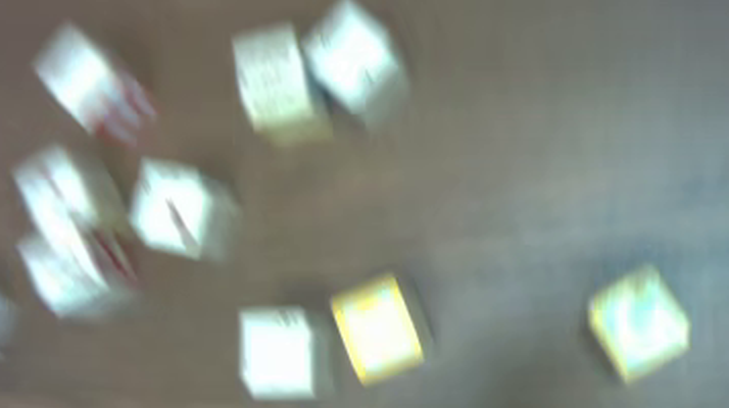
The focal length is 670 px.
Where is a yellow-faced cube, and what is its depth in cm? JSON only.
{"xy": [638, 317], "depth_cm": 25.6}
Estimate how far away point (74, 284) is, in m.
0.306
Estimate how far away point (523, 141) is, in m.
0.304
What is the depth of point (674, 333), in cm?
25.3
